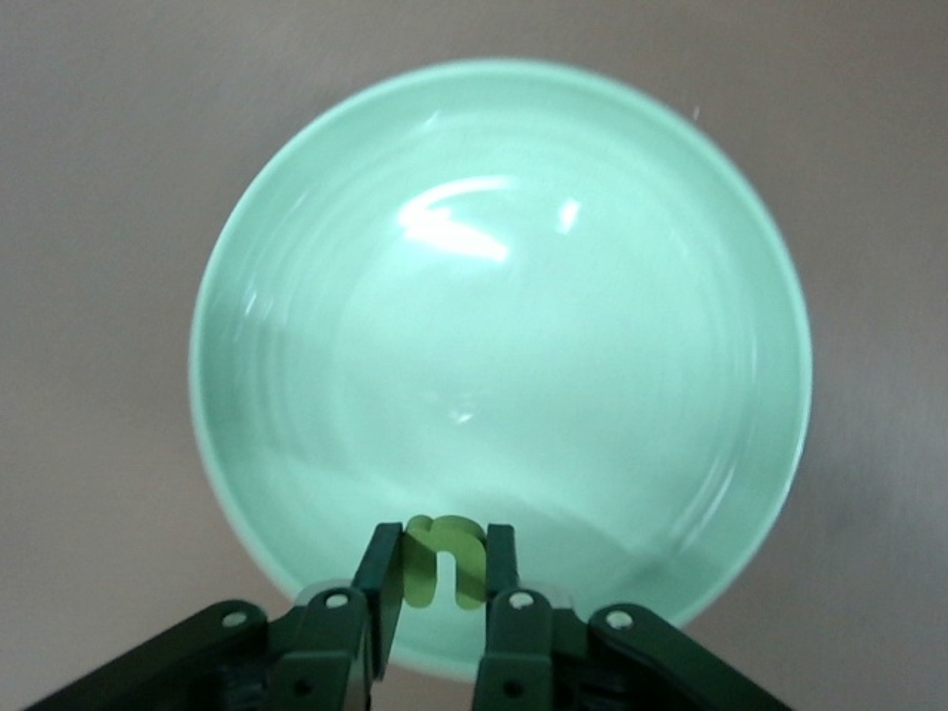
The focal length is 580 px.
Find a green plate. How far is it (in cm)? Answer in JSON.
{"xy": [498, 296], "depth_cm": 20.2}
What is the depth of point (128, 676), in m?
0.093
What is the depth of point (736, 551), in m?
0.181
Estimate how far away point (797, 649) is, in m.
0.209
